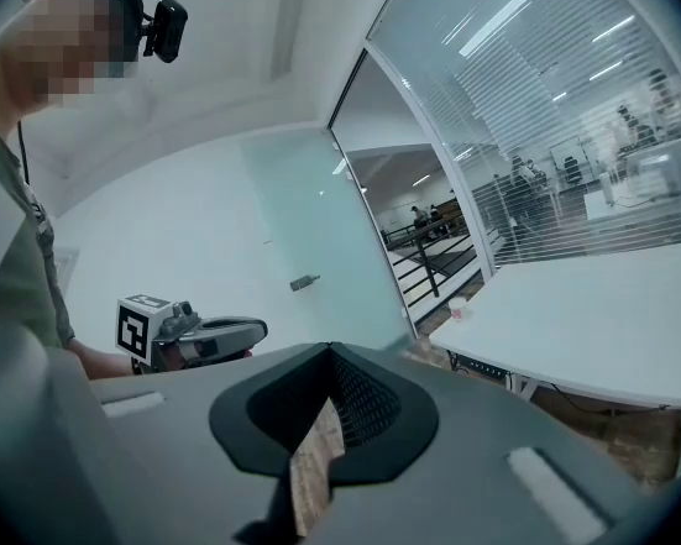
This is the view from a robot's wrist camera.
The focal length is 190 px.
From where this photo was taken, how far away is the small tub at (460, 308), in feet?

1.7 ft.

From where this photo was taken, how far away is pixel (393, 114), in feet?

6.7 ft.

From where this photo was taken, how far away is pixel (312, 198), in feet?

4.7 ft.

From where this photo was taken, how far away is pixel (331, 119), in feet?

4.7 ft.

